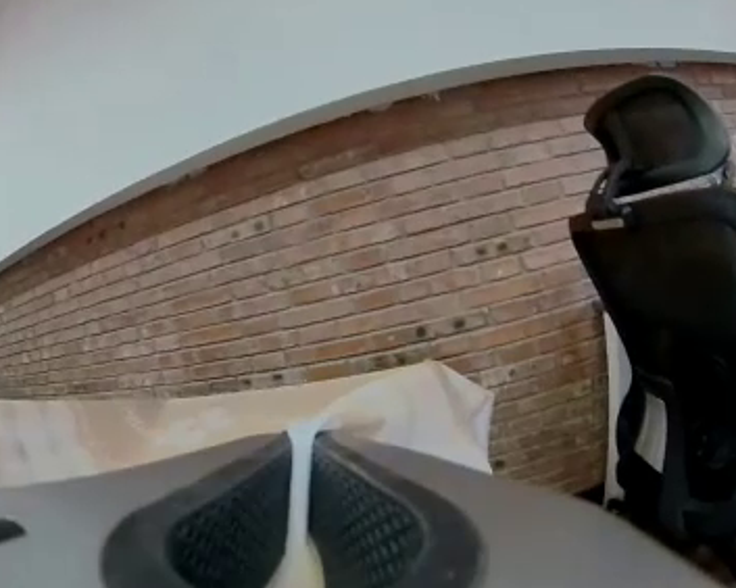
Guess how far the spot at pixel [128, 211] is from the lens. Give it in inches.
Roughly 35.7in.
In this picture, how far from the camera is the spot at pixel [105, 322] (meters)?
It's about 0.956m away.
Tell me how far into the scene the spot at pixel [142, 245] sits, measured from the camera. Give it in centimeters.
91.6cm or so.
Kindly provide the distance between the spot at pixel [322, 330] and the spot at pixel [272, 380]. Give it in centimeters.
Best guess: 23.5cm.
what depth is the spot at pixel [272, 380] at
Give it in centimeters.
It's about 93.9cm away.
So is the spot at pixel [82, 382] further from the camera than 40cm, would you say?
yes
